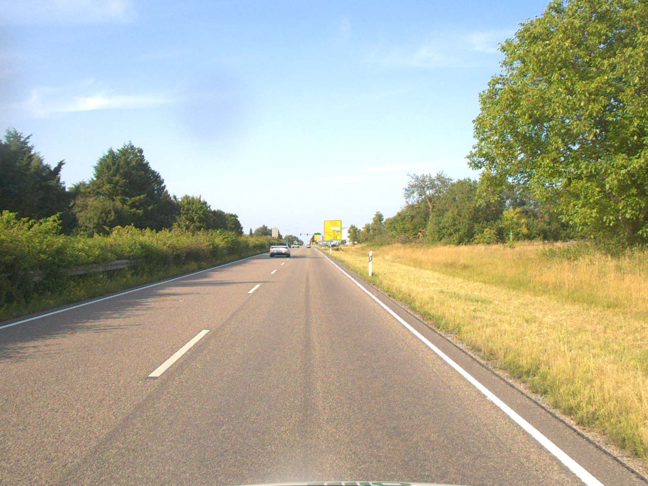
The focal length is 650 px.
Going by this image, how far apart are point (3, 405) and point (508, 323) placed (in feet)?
29.3

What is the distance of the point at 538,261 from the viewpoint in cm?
2831

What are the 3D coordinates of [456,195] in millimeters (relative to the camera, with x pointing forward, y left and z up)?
(79155, -16048, 5467)

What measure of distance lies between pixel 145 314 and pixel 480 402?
29.7ft

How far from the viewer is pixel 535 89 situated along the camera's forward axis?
23536 mm

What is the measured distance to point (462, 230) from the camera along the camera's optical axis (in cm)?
7788

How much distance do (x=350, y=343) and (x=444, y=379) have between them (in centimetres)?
276

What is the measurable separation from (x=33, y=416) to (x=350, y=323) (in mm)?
7574

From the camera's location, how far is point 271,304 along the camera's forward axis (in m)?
16.2

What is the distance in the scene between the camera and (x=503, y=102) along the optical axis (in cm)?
2341

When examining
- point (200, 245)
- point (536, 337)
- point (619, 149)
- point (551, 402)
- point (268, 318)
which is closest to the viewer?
point (551, 402)

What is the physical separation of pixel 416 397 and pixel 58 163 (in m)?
67.8

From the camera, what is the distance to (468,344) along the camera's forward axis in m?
10.3

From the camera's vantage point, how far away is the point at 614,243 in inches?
999

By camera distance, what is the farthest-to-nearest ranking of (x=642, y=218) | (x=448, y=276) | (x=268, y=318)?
1. (x=448, y=276)
2. (x=642, y=218)
3. (x=268, y=318)

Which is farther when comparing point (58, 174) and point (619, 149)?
point (58, 174)

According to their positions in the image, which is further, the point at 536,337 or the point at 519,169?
the point at 519,169

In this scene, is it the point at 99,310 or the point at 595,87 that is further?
the point at 595,87

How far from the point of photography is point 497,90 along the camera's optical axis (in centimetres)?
2511

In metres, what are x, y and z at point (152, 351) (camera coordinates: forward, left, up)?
(9.16, 2.40, -1.45)

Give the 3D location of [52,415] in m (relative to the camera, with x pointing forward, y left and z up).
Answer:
(5.77, 2.39, -1.45)

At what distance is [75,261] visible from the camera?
17848mm

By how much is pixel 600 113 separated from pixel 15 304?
68.7 ft
